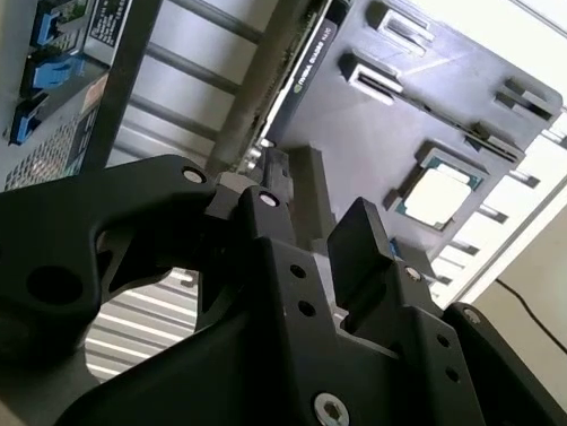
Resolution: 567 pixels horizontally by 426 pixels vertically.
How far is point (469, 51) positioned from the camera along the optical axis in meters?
0.299

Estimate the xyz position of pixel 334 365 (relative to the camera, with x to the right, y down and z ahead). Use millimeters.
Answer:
(8, 24, 69)

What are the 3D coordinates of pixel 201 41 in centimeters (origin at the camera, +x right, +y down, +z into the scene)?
(-5.5, -11.5, 30.0)

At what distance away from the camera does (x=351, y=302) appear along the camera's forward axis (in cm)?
12.5

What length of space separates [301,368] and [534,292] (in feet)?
6.001

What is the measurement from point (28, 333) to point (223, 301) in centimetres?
4.0

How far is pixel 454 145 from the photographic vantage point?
33.4cm

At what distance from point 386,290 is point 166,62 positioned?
0.254m

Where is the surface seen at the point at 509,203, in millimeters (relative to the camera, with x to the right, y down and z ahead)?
(193, -8, 372)

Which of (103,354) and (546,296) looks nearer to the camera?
(103,354)

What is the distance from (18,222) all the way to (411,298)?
83mm

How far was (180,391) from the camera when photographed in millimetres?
63

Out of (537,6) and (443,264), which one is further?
(443,264)

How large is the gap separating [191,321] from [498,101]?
1.095 feet

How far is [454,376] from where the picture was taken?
0.083 meters

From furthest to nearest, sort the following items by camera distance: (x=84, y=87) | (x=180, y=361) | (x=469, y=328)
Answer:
(x=84, y=87), (x=469, y=328), (x=180, y=361)

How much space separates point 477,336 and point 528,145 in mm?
284

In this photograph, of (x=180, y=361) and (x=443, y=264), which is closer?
(x=180, y=361)

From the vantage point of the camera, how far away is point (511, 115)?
0.322m

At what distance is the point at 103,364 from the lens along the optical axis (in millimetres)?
476

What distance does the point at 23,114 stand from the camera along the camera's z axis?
6.77 inches

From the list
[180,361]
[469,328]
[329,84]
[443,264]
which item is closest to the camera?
[180,361]

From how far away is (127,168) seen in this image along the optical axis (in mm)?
98
